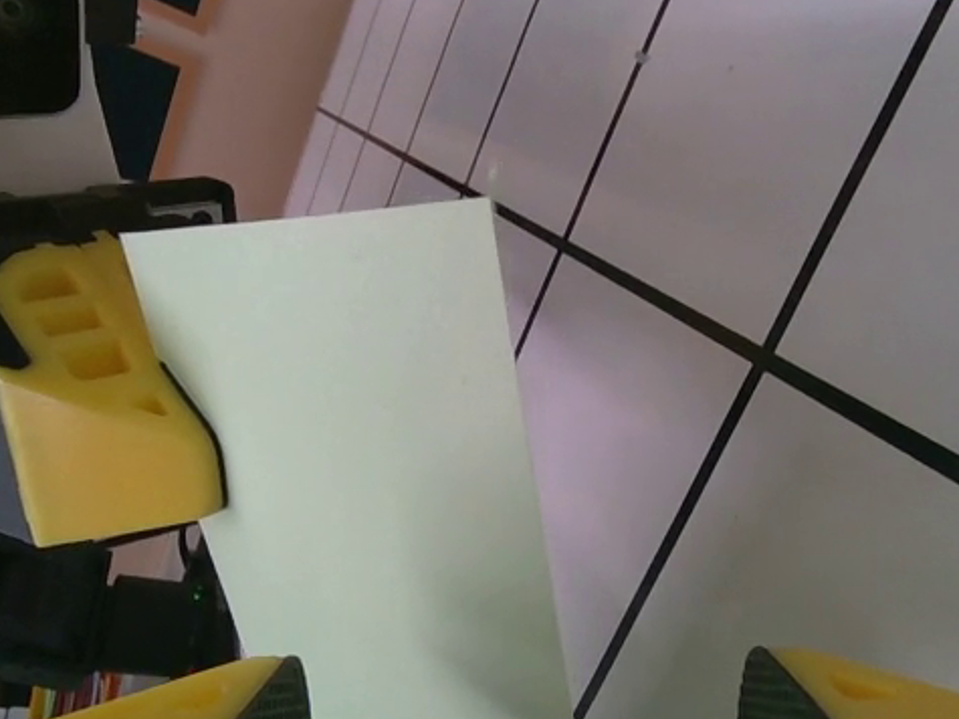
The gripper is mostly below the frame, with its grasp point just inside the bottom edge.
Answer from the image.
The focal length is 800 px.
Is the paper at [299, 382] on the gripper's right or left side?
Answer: Left
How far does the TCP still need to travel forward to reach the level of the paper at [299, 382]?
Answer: 1.2 inches
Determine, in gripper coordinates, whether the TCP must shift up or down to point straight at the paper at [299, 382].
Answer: Up
